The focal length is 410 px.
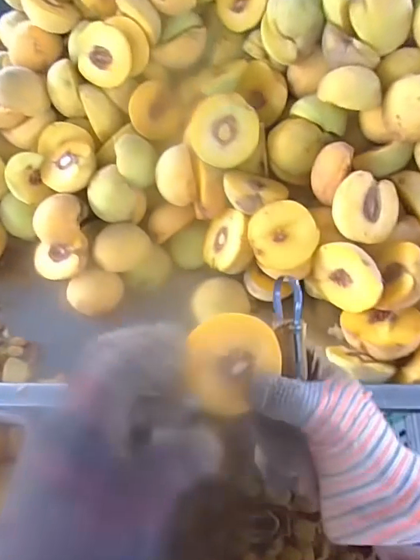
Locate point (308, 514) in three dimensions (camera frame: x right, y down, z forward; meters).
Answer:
(0.063, 0.150, 0.263)

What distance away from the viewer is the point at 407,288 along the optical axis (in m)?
0.370

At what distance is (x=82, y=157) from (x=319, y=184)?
10.43 inches

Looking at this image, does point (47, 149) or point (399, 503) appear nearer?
point (399, 503)

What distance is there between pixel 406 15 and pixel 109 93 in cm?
33.0

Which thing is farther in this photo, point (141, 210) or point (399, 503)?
point (141, 210)

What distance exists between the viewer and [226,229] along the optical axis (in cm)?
45.5

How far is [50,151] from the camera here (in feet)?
1.652

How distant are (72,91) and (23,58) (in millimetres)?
84

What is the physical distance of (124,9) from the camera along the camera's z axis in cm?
47.3

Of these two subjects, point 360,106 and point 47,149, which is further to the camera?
point 47,149

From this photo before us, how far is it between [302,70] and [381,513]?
0.442 m

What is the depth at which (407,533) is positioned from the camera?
0.788ft

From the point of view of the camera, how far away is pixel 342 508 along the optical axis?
25.6 centimetres

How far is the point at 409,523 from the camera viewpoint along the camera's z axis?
0.241 metres

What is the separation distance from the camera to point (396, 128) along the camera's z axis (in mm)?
403

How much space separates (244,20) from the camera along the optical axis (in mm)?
490

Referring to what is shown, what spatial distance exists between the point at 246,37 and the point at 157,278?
31.4 cm

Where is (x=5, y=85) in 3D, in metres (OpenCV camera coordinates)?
(-0.238, -0.225, 0.477)

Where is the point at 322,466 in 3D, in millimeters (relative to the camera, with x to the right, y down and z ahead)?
(72, 120, 264)

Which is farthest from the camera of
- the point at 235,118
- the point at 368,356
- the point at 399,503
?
the point at 235,118

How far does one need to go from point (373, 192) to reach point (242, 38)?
265 mm

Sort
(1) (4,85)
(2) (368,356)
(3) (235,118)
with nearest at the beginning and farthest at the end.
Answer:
(2) (368,356) → (3) (235,118) → (1) (4,85)
